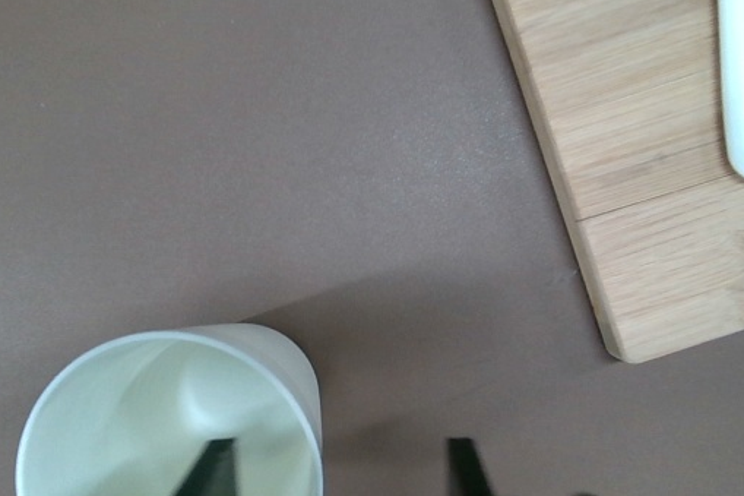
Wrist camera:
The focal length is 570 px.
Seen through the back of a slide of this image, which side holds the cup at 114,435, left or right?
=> right
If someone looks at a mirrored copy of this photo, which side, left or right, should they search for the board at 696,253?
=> left
